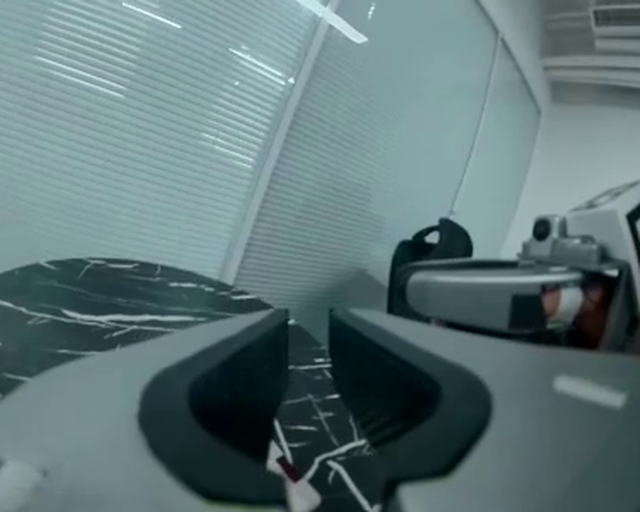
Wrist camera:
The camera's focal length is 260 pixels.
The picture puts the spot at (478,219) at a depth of 1.73 metres.
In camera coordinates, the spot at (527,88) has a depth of 1.56 metres.
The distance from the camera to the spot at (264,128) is 0.72 metres.
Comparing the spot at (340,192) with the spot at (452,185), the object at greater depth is the spot at (452,185).
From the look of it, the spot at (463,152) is 1.33 metres from the camera.
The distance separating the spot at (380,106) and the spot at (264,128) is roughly 0.49 metres.
